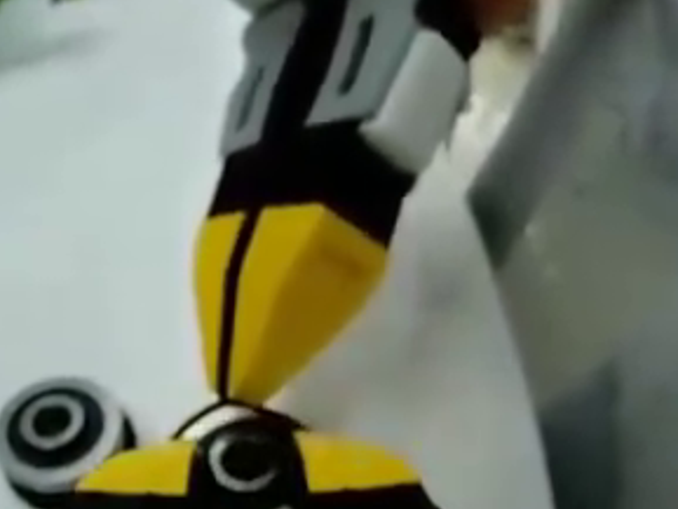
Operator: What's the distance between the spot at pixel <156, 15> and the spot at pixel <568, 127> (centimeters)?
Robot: Somewhere around 96.2 centimeters.
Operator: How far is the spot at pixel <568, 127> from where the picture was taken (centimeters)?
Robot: Looks like 24.2 centimeters.
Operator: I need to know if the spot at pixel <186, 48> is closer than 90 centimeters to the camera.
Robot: yes
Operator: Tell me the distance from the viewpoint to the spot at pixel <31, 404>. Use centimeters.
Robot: 12.5 centimeters, roughly.
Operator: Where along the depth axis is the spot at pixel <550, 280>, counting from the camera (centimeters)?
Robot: Looks like 23.1 centimeters.
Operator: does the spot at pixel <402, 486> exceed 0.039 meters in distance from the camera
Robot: yes
